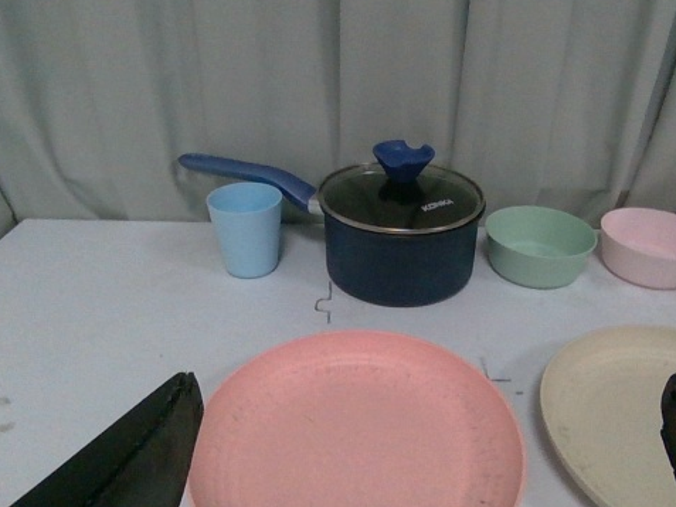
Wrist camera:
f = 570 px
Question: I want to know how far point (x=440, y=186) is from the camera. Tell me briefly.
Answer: That's 22.7 in.

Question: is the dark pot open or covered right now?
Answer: covered with its lid

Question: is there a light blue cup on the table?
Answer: yes, there's a light blue cup near the back of the table.

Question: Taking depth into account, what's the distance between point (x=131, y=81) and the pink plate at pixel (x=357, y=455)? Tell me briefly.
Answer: I'd say 17.4 in.

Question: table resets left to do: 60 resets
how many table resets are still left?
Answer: 60 resets left

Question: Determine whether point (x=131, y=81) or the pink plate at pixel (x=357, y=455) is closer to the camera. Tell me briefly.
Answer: Pretty sure it's the pink plate at pixel (x=357, y=455).

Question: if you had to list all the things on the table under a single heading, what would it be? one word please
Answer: kitchenware

